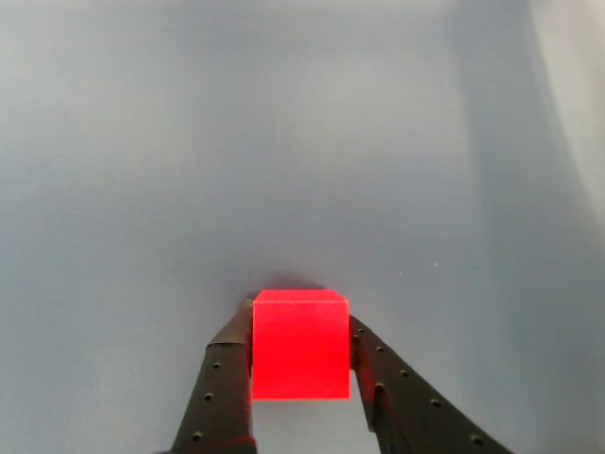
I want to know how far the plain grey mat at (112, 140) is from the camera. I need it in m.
Approx. 0.137 m
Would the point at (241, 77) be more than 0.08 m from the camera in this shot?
Yes
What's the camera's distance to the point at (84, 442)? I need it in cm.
Approx. 11.5 cm
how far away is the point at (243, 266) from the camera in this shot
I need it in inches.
Approx. 5.6 in
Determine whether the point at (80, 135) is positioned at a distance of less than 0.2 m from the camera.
Yes
